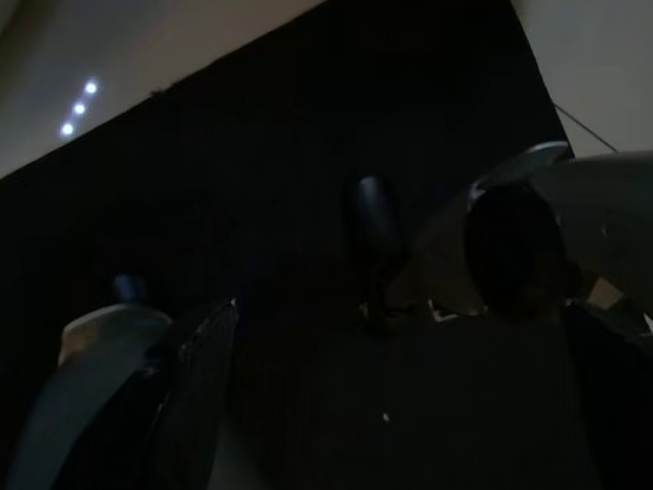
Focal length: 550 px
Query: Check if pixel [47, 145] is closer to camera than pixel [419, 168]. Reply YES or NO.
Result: YES
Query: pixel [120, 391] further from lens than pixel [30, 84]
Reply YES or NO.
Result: NO
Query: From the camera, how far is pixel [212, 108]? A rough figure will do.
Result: 60 cm
